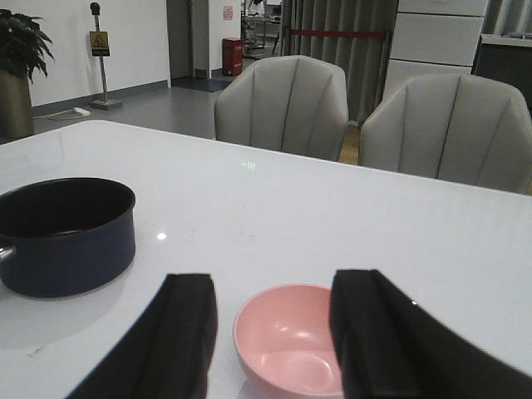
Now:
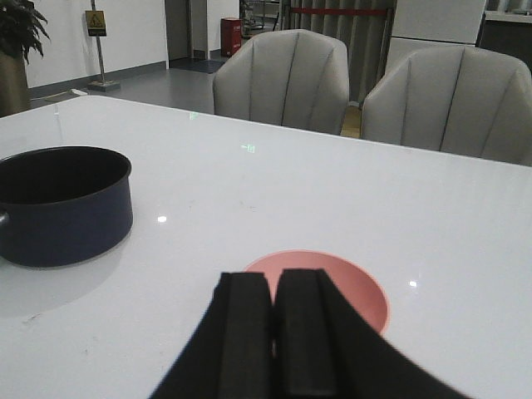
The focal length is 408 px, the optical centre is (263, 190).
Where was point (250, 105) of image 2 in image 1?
[251, 130]
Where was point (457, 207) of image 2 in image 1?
[454, 237]
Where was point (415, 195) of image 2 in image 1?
[412, 224]
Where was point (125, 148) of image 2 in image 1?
[129, 174]
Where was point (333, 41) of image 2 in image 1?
[332, 67]
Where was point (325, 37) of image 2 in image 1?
[324, 63]
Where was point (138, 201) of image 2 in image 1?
[140, 230]
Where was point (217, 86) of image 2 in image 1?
[218, 112]
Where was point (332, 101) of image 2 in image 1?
[331, 126]
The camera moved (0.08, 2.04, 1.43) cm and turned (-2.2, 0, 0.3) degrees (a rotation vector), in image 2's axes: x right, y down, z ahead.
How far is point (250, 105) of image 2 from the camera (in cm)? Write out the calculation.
Match in image 1: (251, 130)
Lens distortion: small
Corrected for the turn = (251, 130) rotated by (2.2, 0, -0.3) degrees = (251, 114)
Disparity in y = 114 - 105 = 9 px, too small to triangulate
Depth by eye ≈ 146.6 cm
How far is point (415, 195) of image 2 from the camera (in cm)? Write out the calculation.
Match in image 1: (412, 224)
Lens distortion: small
Corrected for the turn = (412, 224) rotated by (2.2, 0, -0.3) degrees = (412, 207)
Disparity in y = 207 - 195 = 12 px
Pixels from centre = 207 - 190 = 17 px
Depth = (focal length × move down - pixels from centre × move ahead) / disparity = (408 × 2.04 - 17 × 1.43) / 12 = (832.32 - 24.31) / 12 = 808.01 / 12 = 67.3 cm
